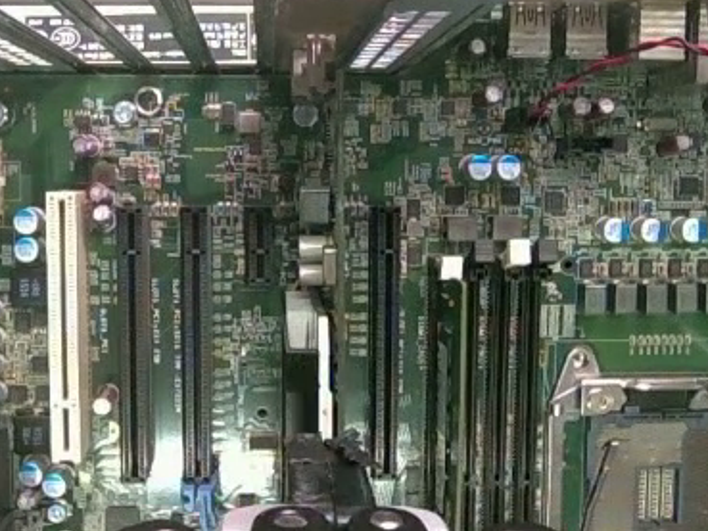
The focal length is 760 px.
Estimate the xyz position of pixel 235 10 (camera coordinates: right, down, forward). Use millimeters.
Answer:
(-25, -54, 157)

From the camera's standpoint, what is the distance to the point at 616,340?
26.4 cm

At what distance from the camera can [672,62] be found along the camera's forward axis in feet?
0.752

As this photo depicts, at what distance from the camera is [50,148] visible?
0.773 feet

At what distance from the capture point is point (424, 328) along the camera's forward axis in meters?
0.256

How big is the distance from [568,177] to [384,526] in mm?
172

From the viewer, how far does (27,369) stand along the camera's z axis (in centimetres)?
24.0

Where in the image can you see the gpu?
(313, 334)

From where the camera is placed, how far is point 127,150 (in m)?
0.239

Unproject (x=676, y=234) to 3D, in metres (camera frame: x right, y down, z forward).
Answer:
(0.107, -0.011, 0.260)

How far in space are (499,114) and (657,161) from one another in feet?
0.184

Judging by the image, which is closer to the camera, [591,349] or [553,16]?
[553,16]

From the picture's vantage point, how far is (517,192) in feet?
0.835

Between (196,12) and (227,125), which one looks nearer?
(196,12)

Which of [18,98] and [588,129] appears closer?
[18,98]

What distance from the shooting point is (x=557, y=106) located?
9.91 inches

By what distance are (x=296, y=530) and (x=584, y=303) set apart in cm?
17.5

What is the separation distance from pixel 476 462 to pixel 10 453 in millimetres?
155
